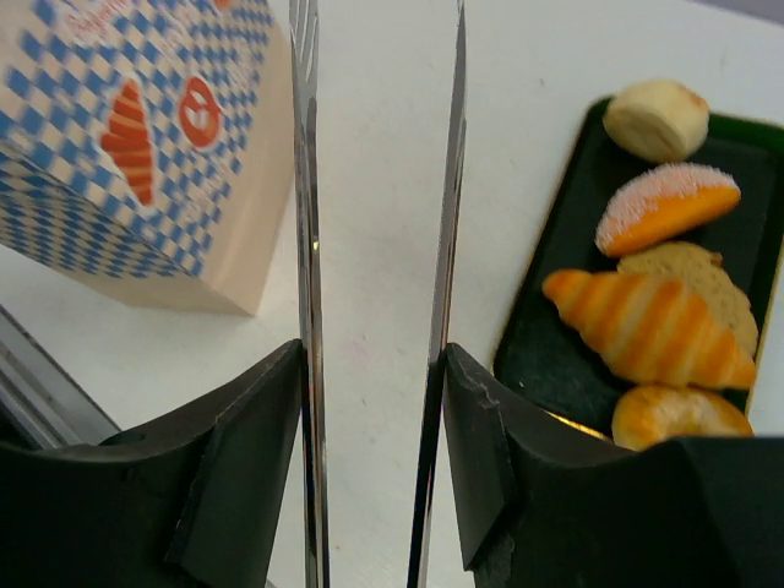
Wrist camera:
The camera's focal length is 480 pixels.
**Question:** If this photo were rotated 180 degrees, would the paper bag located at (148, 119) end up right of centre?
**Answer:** Yes.

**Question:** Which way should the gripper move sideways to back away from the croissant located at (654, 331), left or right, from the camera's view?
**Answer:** Left.

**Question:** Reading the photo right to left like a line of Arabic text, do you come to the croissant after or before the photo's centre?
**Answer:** Before.

